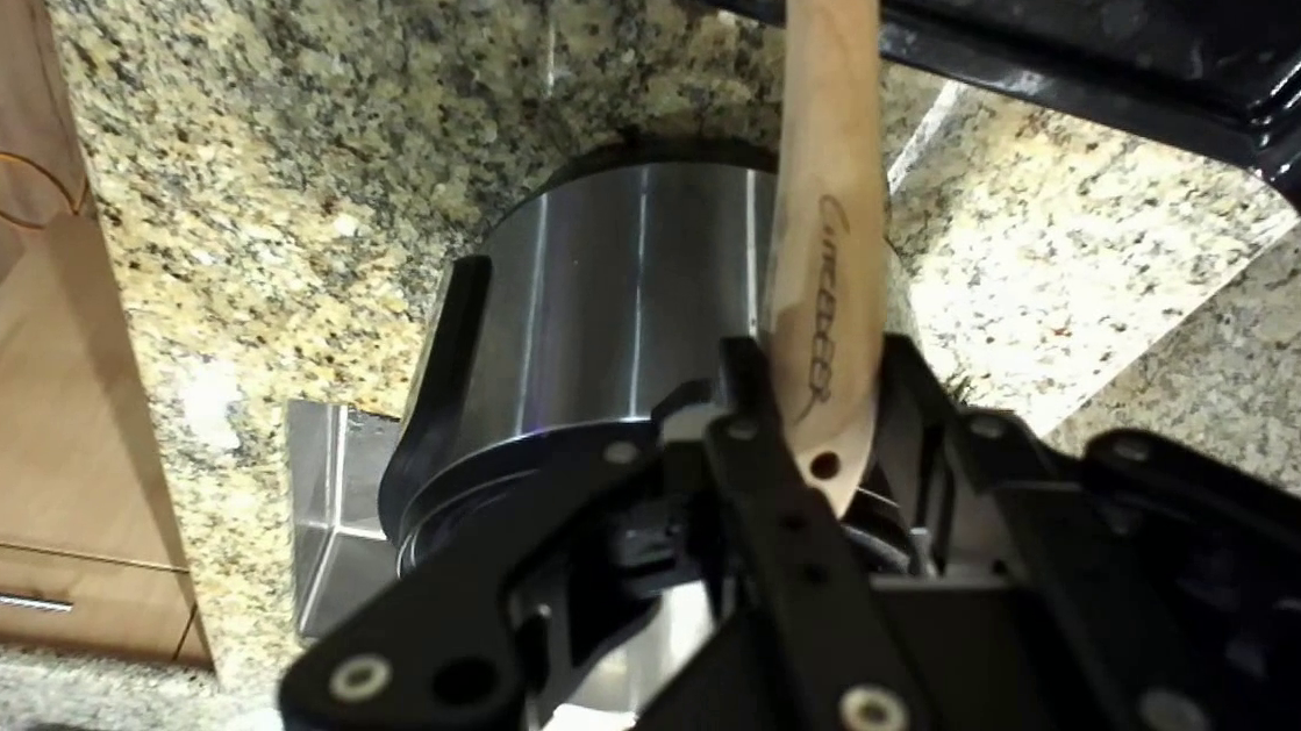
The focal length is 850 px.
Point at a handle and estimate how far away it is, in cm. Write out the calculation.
Location: (827, 273)
Edge pixels: (777, 200), (884, 206)
Apparent size = √((884 − 777)² + (206 − 200)²) = 107 px
True size ≈ 2.0 cm
Depth = focal length × true size / apparent size = 850 × 2.0 / 107 = 15.9 cm
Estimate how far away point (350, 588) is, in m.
1.067
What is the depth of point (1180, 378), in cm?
49.3
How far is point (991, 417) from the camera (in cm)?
13.1
